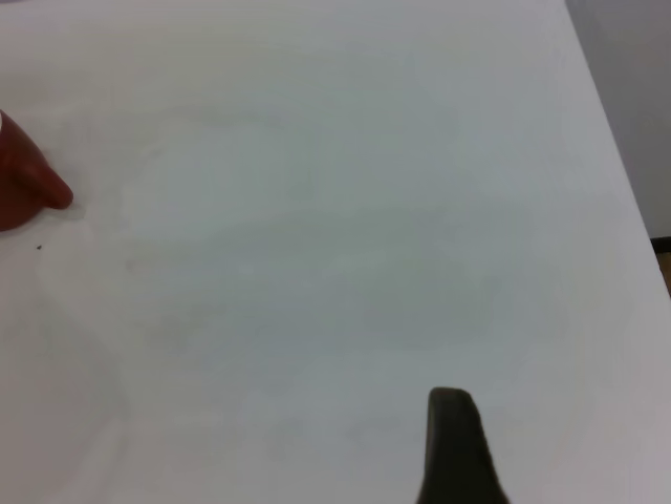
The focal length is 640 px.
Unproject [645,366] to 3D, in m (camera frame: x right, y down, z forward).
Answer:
(0.235, 0.082, 0.480)

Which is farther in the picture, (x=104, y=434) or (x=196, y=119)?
(x=196, y=119)

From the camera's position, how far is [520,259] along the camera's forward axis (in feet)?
1.732

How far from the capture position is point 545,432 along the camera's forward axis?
461mm

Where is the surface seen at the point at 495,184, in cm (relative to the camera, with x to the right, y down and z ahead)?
(14.6, -6.5, 56.6)

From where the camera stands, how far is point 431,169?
1.892ft

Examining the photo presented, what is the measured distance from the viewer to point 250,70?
2.125 ft

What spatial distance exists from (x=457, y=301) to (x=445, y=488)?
432mm

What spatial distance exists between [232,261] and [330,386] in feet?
0.455

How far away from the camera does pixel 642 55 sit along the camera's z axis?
833mm

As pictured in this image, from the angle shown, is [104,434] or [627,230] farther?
[627,230]

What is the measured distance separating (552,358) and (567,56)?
0.319m

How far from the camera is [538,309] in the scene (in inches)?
19.94

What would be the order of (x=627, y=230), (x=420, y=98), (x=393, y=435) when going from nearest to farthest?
(x=393, y=435), (x=627, y=230), (x=420, y=98)

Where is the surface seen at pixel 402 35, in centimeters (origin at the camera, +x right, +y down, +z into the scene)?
(7.4, -22.9, 66.1)

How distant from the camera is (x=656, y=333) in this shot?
492 millimetres

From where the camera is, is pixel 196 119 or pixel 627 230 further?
pixel 196 119

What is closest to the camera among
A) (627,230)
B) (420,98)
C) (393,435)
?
(393,435)

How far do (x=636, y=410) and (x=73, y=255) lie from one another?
464mm

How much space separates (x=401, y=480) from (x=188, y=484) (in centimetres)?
15.0

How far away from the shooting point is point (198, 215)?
566 mm

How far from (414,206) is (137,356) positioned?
0.262m

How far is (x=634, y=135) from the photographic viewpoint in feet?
3.177
